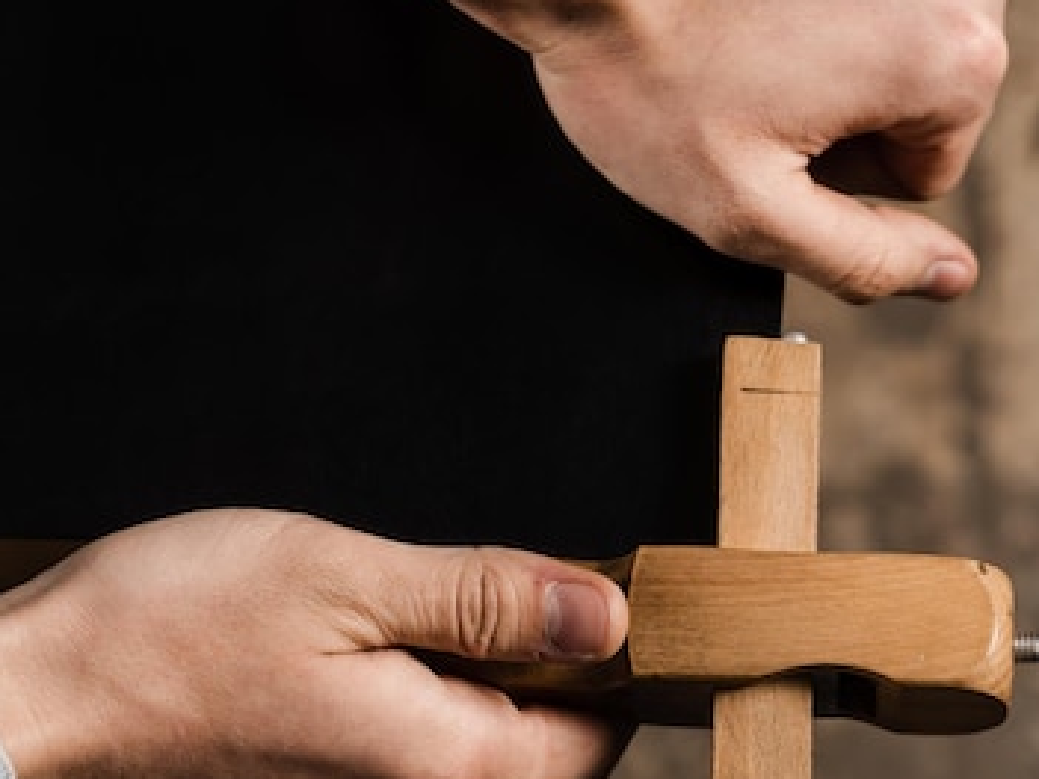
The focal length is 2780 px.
Based on this photo, what's the distance between the vertical wooden bar located at [765, 747] and the cross-shaped wooden tool located at [785, 676]?
0.017 m
What's the camera depth reading for pixel [217, 555]?
A: 2.410 m B: 0.602 m C: 1.204 m D: 4.824 m
B
Is the wooden handle in excess of 0.2 m from the lens?
A: No B: Yes
B
Estimate how far pixel [309, 7] lies from the wooden handle located at [794, 632] in the physical scene.
A: 0.105 m B: 0.209 m C: 0.053 m
B
What's the depth of the vertical wooden bar in this frame?
A: 1.210 m B: 4.852 m C: 0.604 m D: 2.423 m
C
